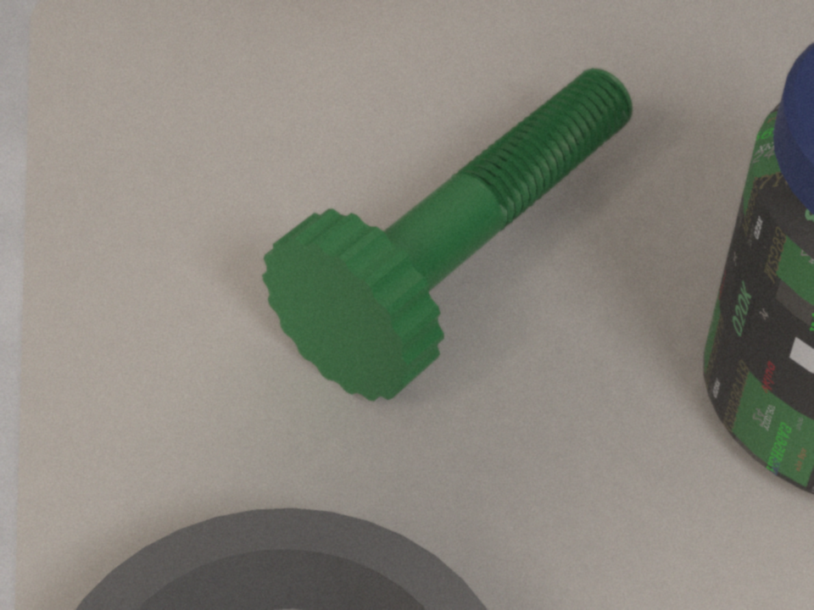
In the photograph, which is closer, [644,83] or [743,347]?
[743,347]

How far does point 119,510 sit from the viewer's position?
379 millimetres

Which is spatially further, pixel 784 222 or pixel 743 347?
pixel 743 347

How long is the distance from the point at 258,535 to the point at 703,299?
0.150 metres

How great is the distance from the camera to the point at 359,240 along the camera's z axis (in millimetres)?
375

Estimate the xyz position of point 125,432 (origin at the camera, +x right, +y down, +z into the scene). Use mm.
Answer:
(-70, 32, 395)

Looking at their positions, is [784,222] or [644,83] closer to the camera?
[784,222]

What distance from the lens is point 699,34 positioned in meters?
0.510

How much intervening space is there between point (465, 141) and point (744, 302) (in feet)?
0.428

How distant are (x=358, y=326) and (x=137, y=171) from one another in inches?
4.35

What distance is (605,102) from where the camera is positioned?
43.9cm

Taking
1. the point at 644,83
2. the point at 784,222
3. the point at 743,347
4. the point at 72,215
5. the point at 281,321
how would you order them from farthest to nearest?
the point at 644,83
the point at 72,215
the point at 281,321
the point at 743,347
the point at 784,222

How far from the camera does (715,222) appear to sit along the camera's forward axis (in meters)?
0.451

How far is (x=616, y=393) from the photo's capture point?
407 millimetres

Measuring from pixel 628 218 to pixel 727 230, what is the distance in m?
0.028

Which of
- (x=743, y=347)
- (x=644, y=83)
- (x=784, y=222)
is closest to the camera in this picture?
(x=784, y=222)

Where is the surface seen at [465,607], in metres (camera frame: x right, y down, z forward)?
(0.012, 0.064, 0.335)

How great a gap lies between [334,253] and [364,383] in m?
0.039

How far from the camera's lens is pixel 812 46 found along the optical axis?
354 millimetres

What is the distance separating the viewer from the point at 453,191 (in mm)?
408

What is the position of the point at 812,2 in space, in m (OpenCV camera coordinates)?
(0.134, -0.100, 0.523)

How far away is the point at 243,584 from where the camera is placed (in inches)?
13.84

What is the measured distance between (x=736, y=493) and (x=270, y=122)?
0.181 meters
